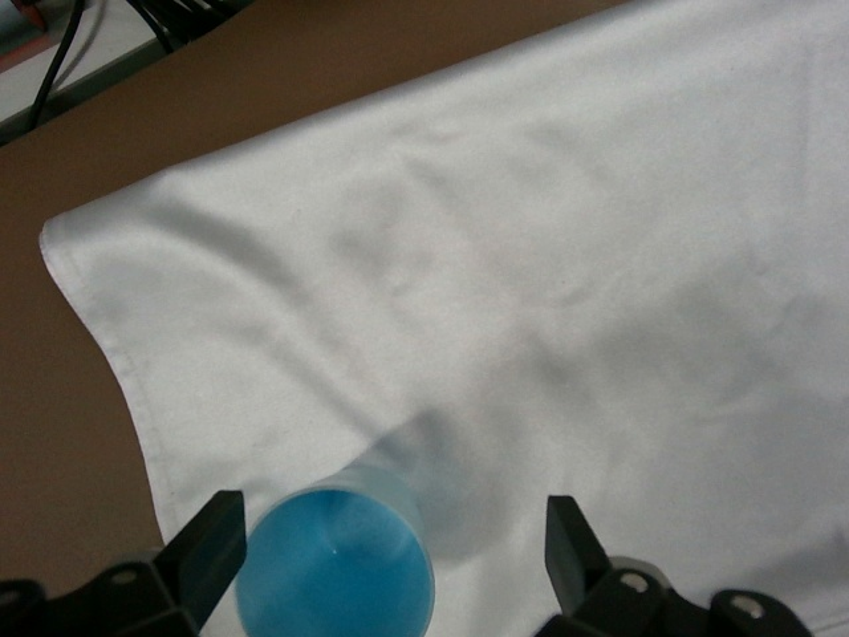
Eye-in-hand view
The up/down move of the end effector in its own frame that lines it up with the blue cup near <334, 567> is 7.0 centimetres down.
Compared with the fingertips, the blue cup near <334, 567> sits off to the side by 3.8 centimetres to the left.
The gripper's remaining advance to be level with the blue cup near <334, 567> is 9.1 centimetres.
